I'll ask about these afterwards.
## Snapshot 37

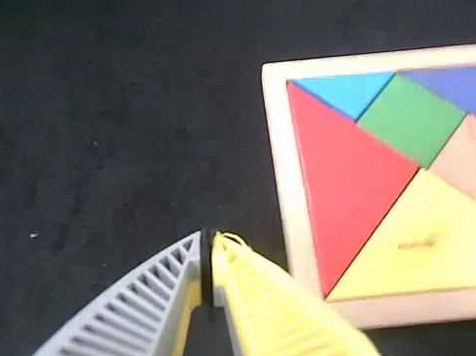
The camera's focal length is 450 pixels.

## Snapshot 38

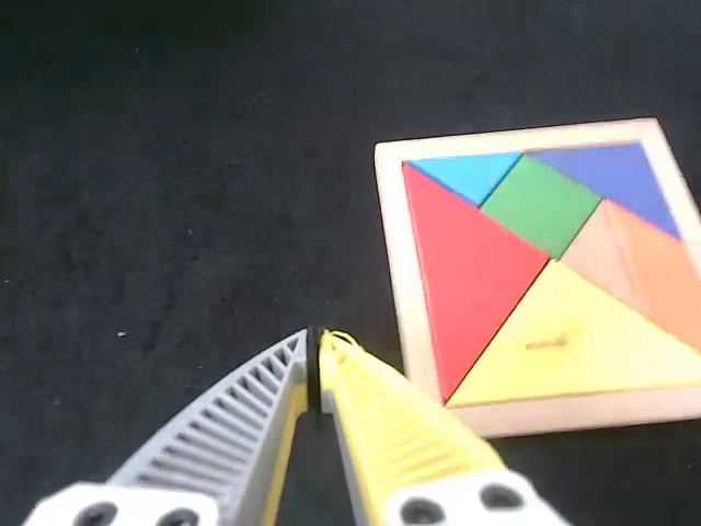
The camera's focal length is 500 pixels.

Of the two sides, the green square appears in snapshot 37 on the right.
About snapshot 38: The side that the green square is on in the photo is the right.
